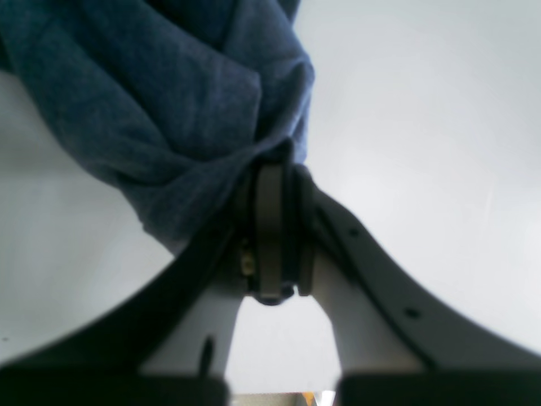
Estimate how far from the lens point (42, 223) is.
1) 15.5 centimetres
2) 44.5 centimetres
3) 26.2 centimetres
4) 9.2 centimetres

1

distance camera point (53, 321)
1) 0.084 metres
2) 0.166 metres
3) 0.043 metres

2

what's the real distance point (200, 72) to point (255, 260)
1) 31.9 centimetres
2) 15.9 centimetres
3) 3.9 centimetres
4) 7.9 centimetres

4

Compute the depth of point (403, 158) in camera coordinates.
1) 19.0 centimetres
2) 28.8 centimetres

1

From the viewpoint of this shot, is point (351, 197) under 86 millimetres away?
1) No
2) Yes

1

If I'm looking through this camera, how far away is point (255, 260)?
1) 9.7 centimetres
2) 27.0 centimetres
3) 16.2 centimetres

1

